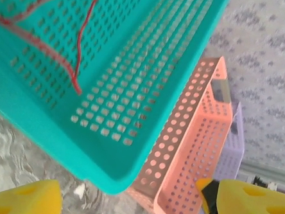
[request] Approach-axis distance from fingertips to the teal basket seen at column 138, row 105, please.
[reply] 6.8 in.
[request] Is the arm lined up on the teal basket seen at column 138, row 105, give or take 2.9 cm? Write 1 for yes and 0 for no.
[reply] 0
